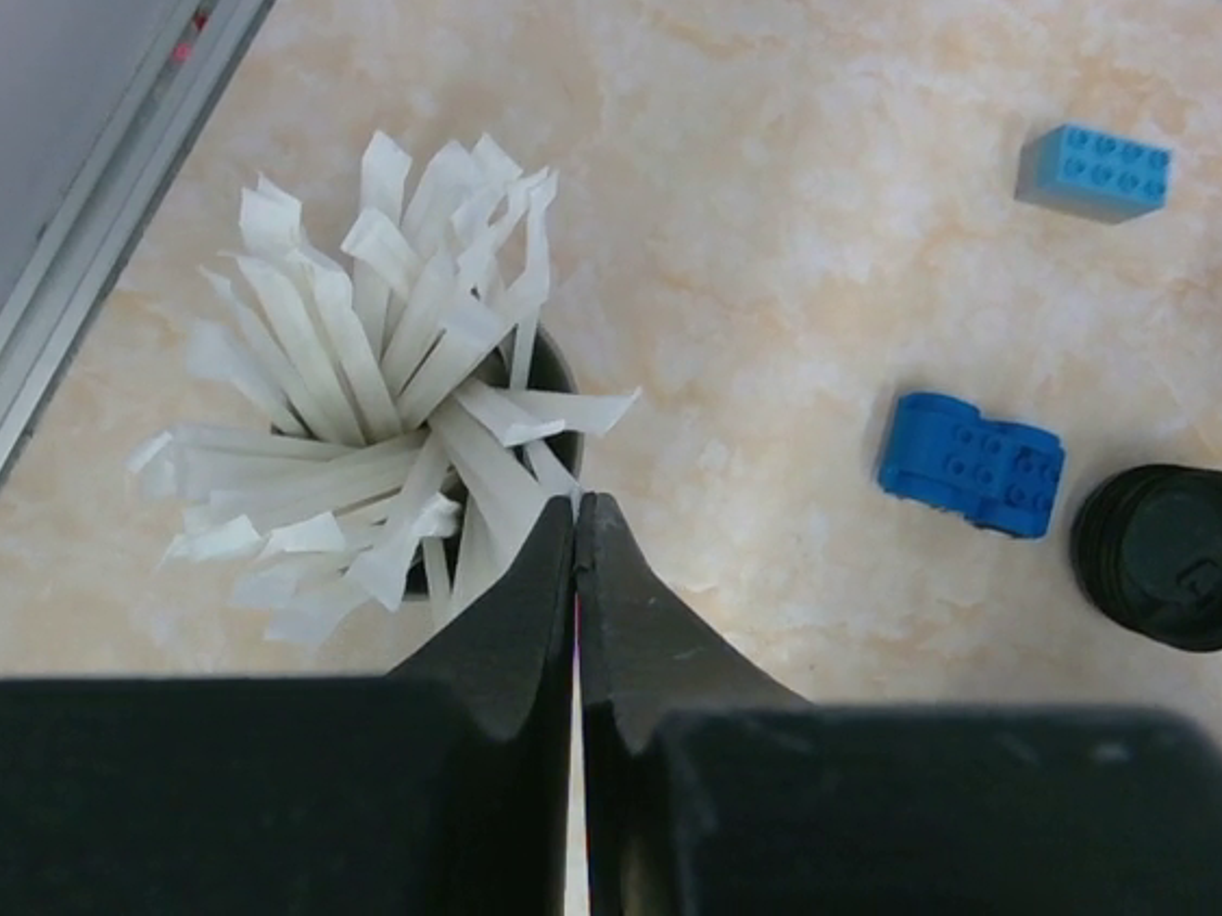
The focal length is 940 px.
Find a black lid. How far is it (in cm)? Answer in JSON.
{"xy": [1181, 541], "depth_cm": 47.6}
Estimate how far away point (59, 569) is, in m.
0.433
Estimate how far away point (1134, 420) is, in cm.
52.2
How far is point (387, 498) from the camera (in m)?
0.263
